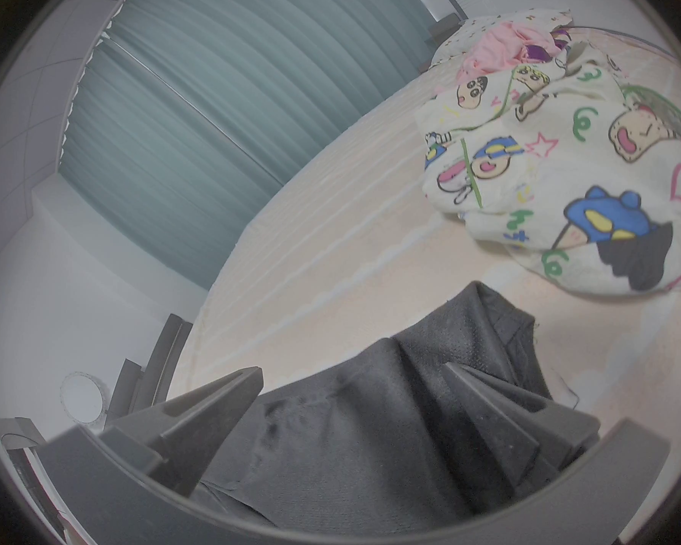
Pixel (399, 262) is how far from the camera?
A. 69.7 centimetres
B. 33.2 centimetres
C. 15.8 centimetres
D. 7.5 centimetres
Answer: C
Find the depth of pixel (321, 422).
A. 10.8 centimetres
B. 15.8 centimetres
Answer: A
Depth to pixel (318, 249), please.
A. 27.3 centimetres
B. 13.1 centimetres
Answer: A
